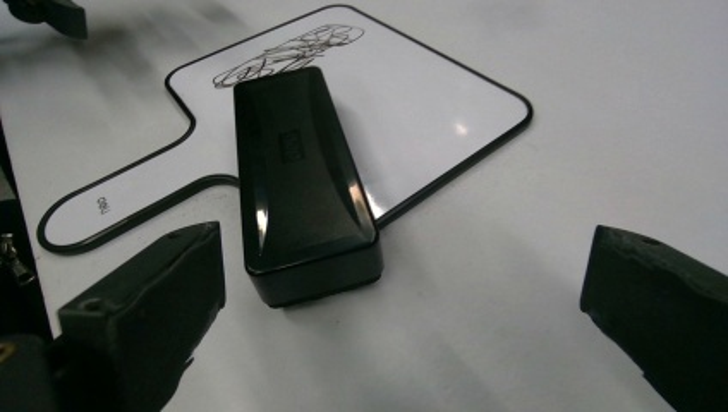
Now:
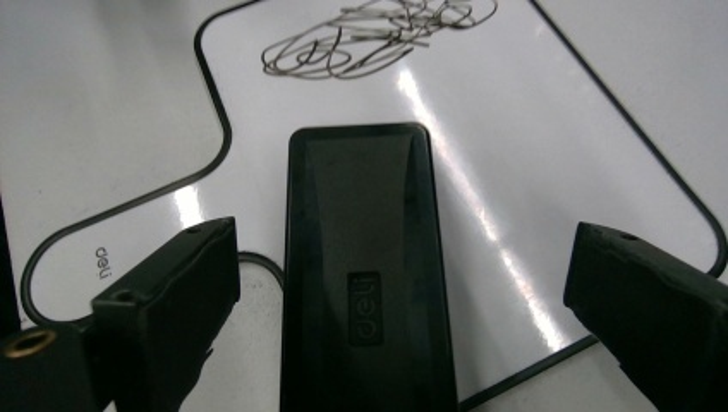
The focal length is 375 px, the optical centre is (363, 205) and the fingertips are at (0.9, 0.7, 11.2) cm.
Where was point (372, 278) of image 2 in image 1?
[295, 133]
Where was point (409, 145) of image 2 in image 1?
[308, 76]
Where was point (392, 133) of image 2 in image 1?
[296, 72]
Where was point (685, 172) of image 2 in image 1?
[499, 81]
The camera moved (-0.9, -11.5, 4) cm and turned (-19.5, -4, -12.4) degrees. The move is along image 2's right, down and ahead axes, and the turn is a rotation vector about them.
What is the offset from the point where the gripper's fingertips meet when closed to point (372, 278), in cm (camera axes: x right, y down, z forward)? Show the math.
Same point in image 1: (295, 133)
Lens distortion: small
Without the rotation = (295, 133) rotated by (19.5, 4, 12.4) degrees = (348, -25)
Disparity in y = -25 - 278 = -303 px
Pixels from centre = -25 - 205 = -230 px
Depth = (focal length × move down - pixels from centre × move ahead) / disparity = (375 × (-11.5) - (-230) × 4) / (-303) = (-4312.5 - (-920)) / (-303) = -3392.5 / (-303) = 11.2 cm
Right of the camera = (x - centre x) × depth / focal length = (372 - 363) × 11.2 / 375 = 0.3 cm
Down from the camera = (y - centre y) × depth / focal length = (278 - 205) × 11.2 / 375 = 2.2 cm
From the fingertips = (right, down, depth) - fingertips = (0.3, 2.2, 11.2) - (0.9, 0.7, 11.2) = (-0.6, 1.5, 0.0) cm
Would the fingertips close on that exact spot? maybe
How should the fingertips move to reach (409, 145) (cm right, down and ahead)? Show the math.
Same point in image 1: (308, 76)
Lens distortion: small
Without the rotation = (308, 76) rotated by (19.5, 4, 12.4) degrees = (376, -99)
Disparity in y = -99 - 145 = -244 px
Pixels from centre = -99 - 205 = -304 px
Depth = (focal length × move down - pixels from centre × move ahead) / disparity = (375 × (-11.5) - (-304) × 4) / (-244) = (-4312.5 - (-1216)) / (-244) = -3096.5 / (-244) = 12.7 cm
Right of the camera = (x - centre x) × depth / focal length = (409 - 363) × 12.7 / 375 = 1.6 cm
Down from the camera = (y - centre y) × depth / focal length = (145 - 205) × 12.7 / 375 = -2.0 cm
From the fingertips = (right, down, depth) - fingertips = (1.6, -2.0, 12.7) - (0.9, 0.7, 11.2) = (0.7, -2.7, 1.5) cm
Would the fingertips close on that exact spot? no
